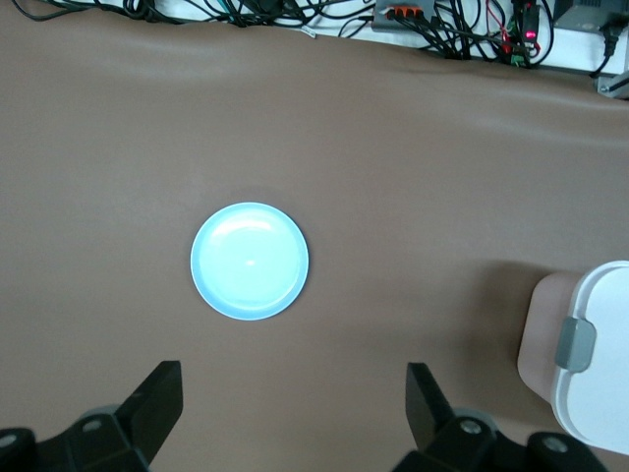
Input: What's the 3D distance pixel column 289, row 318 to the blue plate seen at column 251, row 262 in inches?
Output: 4.3 in.
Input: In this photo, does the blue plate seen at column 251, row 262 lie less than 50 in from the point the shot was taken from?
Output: Yes.
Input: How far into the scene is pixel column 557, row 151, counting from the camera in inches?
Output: 25.0 in.
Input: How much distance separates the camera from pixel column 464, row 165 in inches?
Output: 24.8 in.
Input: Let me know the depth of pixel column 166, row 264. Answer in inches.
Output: 24.2 in.
